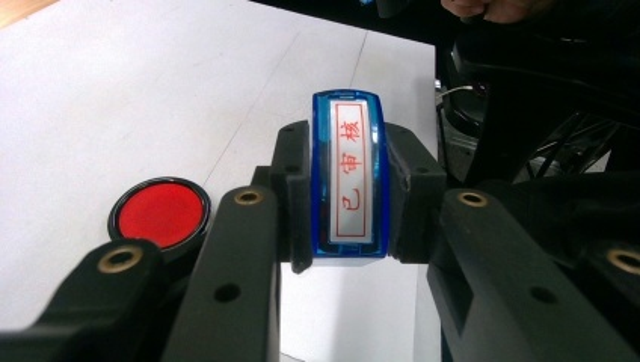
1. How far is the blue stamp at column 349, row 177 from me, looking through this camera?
~0.079 m.
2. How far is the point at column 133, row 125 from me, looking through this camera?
~0.299 m.
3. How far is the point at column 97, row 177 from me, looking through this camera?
~0.258 m.
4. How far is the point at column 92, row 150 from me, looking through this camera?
~0.274 m.
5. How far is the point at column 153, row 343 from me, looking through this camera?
~0.057 m.
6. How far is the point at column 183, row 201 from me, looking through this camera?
~0.243 m.
